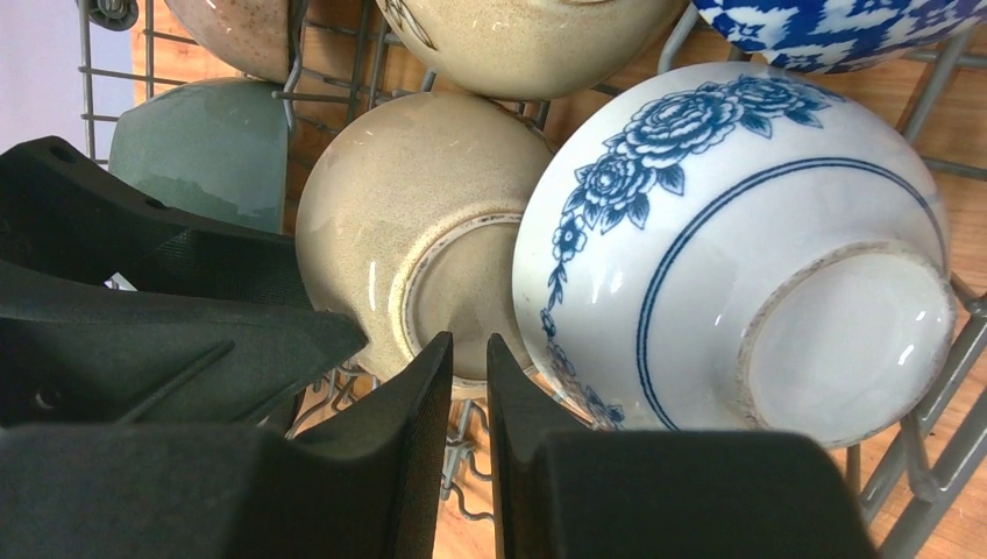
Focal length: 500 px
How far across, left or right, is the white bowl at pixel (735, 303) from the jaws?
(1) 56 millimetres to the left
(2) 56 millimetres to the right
(2)
